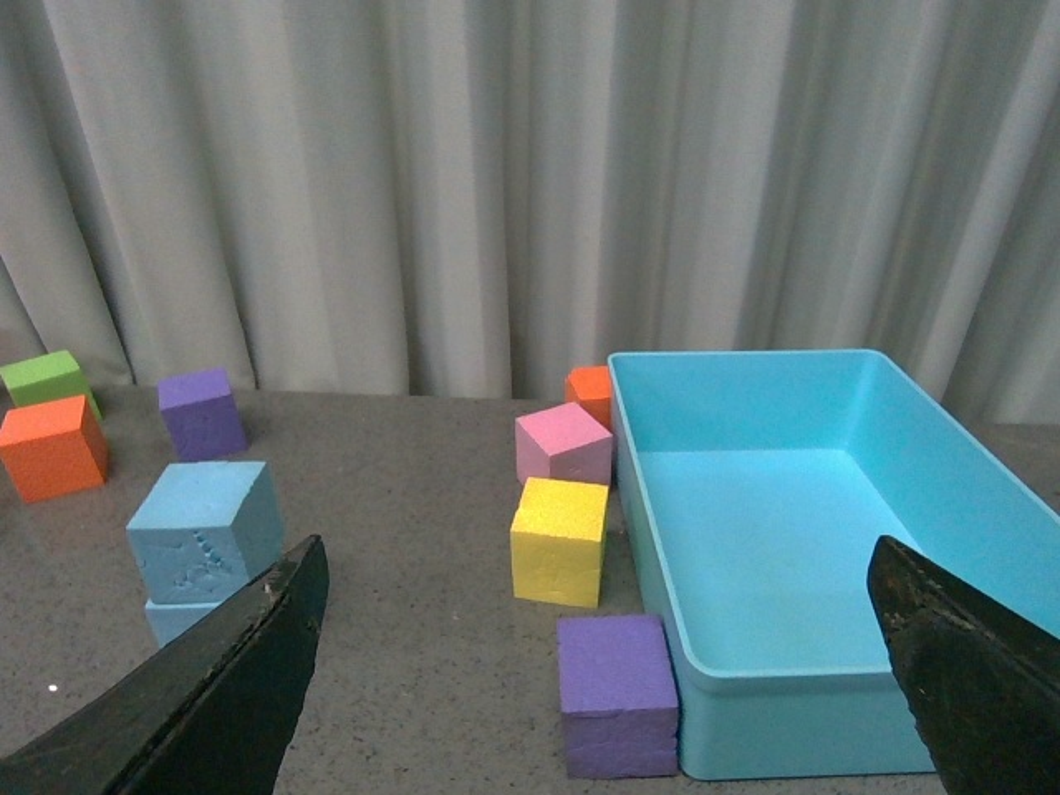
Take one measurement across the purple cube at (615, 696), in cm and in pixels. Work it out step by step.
Real size ≈ 5.8 cm
Endpoints: (560, 699), (675, 694)
Size in the image = √((675 − 560)² + (699 − 694)²) = 115 px
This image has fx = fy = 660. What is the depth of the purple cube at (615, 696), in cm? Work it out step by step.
Depth = focal length × real size / size in the image = 660 × 5.8 / 115 = 33.3 cm
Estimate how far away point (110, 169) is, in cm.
58.4
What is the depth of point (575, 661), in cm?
34.6
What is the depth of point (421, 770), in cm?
35.5
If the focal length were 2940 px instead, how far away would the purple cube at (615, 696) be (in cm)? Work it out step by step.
Depth = focal length × real size / size in the image = 2940 × 5.8 / 115 = 148.3 cm
